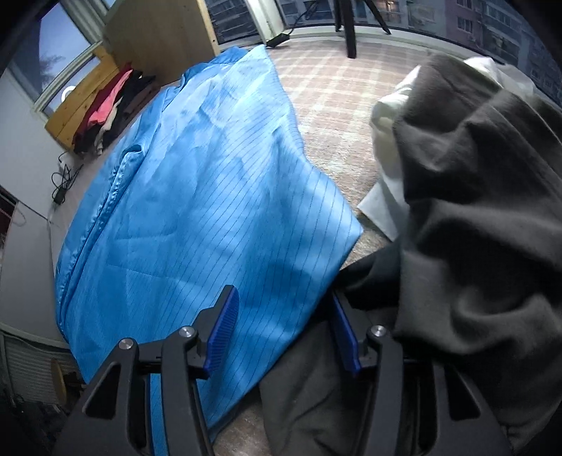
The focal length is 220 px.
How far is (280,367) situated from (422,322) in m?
0.078

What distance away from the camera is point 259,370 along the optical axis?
9.6cm

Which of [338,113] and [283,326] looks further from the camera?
[338,113]

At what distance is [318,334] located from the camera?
107 millimetres

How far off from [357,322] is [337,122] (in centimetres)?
21.8

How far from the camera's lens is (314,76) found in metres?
0.284

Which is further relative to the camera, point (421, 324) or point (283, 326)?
point (283, 326)

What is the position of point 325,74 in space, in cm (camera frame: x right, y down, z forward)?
(7.3, -26.1, 27.9)

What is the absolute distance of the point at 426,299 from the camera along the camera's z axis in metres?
0.061

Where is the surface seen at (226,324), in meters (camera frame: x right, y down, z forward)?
(-0.025, 0.041, 0.089)

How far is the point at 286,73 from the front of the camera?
0.313 metres

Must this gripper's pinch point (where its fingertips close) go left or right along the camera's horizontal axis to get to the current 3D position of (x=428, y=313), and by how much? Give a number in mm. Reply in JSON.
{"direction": "right", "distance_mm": 49}

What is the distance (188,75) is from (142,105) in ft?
0.679

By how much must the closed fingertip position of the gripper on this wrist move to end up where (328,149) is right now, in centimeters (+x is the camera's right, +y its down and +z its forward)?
(4.7, -12.1, 7.5)

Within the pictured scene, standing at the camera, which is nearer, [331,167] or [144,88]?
[331,167]

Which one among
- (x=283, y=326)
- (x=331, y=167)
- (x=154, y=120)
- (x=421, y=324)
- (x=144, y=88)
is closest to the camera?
(x=421, y=324)

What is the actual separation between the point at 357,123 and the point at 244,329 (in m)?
0.230

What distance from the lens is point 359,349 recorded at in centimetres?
6.4

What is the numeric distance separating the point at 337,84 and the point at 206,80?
0.746 feet

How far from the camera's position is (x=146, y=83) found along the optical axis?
1.428ft

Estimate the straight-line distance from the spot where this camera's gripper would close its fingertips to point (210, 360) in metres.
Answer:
0.072

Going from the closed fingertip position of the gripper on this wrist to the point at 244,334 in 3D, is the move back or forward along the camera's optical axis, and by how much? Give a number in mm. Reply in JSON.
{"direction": "back", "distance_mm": 27}

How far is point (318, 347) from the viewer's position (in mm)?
104

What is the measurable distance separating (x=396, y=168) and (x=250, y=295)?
12.0 cm

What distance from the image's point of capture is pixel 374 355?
61mm

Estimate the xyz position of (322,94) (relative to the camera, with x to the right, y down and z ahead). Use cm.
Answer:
(5.8, -19.4, 25.3)

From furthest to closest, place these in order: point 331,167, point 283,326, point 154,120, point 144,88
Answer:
point 144,88 → point 154,120 → point 331,167 → point 283,326
